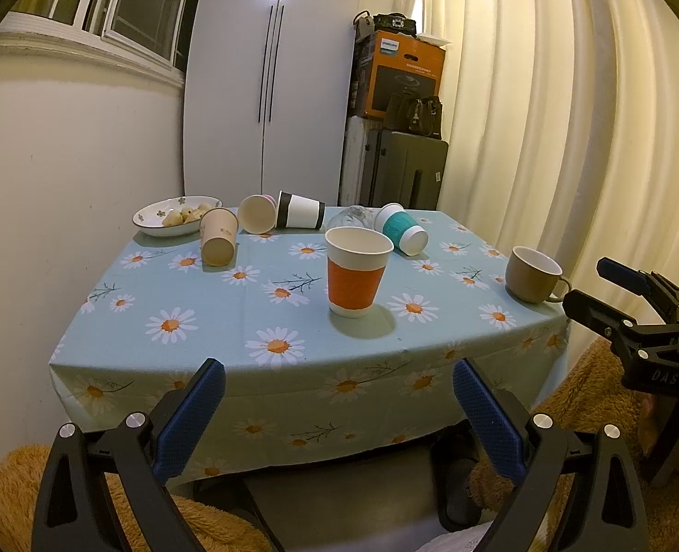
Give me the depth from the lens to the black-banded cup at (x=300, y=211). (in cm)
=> Approx. 52.9 centimetres
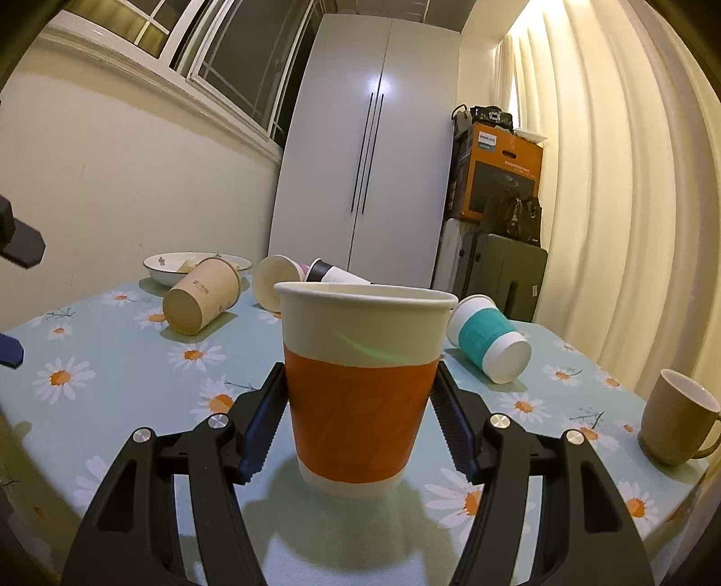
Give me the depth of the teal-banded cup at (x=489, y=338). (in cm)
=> Approx. 25.2 centimetres
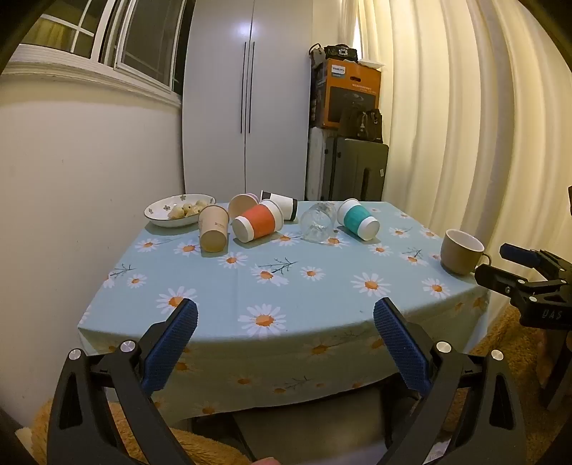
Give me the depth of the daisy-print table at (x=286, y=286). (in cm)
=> Approx. 33.3 centimetres
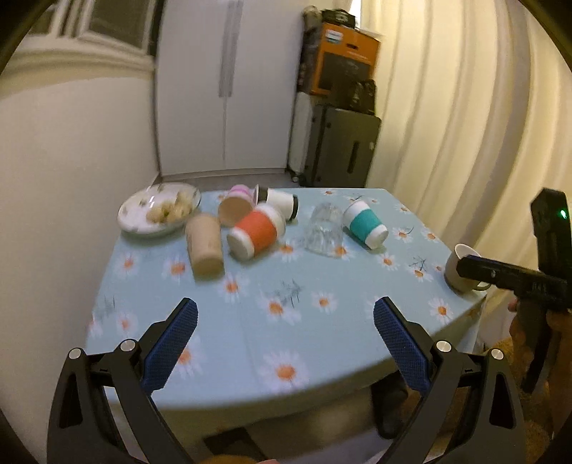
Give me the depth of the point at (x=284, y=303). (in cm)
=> Approx. 31.9 centimetres
